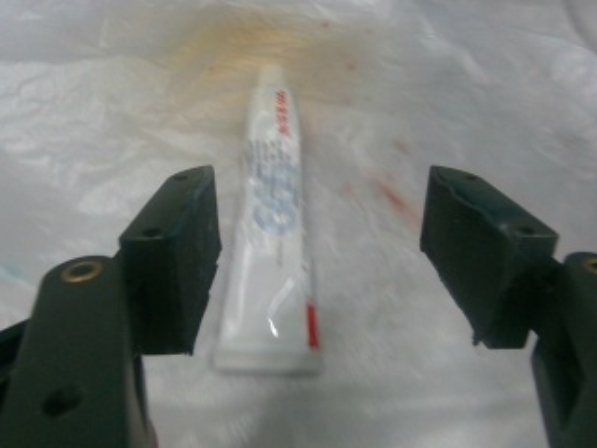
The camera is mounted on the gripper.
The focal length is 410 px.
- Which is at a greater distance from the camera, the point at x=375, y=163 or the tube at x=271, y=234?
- the point at x=375, y=163
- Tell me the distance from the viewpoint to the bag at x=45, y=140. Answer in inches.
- 6.8 inches
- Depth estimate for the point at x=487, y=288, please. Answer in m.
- 0.083 meters
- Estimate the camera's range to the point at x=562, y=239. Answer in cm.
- 17.1 centimeters
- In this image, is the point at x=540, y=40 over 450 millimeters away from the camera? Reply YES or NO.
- NO
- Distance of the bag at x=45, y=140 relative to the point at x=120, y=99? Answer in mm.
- 37 millimeters
